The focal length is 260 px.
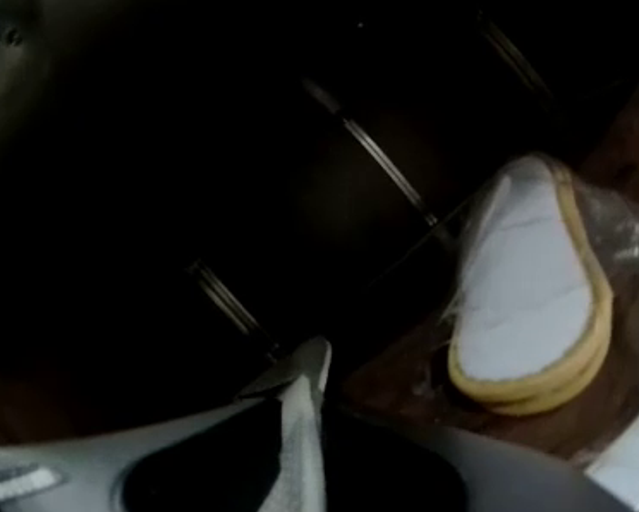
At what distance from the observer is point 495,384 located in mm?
83

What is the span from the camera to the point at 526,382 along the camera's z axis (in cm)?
7.3

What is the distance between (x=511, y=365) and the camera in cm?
8.3

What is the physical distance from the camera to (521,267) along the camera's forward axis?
0.391ft

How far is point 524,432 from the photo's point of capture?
0.074 m

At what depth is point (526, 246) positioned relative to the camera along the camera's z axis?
0.416 ft

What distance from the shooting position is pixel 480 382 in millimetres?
90

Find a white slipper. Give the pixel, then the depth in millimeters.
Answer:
(524, 291), 106 millimeters
